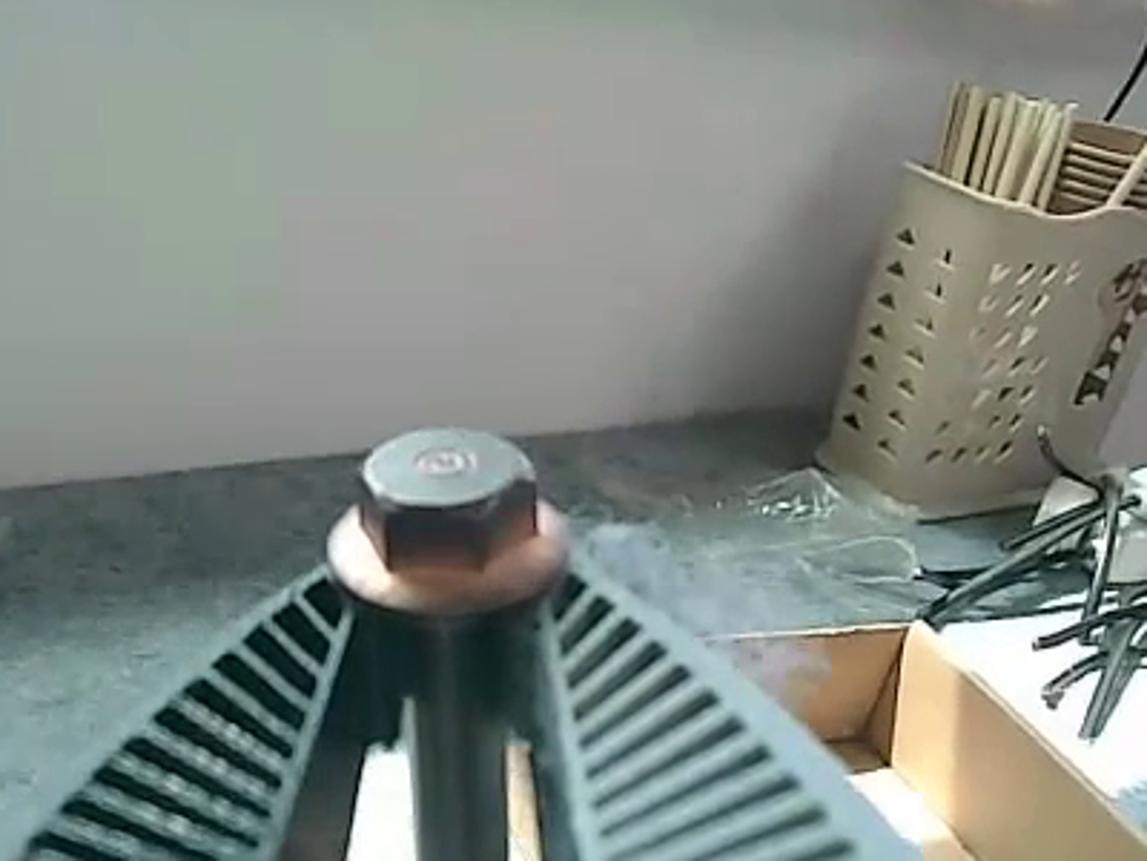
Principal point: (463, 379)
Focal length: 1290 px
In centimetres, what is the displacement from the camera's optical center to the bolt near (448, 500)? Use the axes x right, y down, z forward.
(-0.1, 1.1, 11.4)
